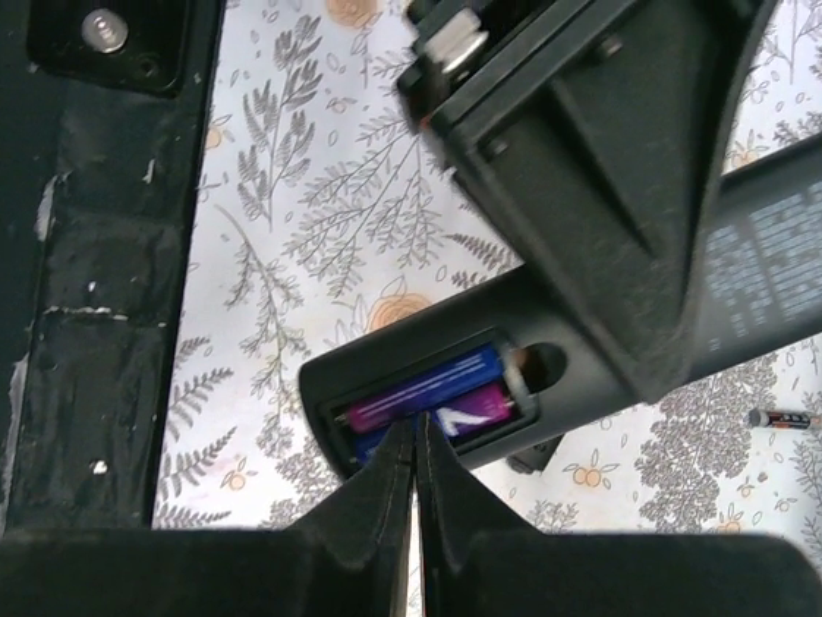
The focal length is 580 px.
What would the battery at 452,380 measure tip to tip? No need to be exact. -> 4 centimetres
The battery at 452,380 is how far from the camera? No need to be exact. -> 14 centimetres
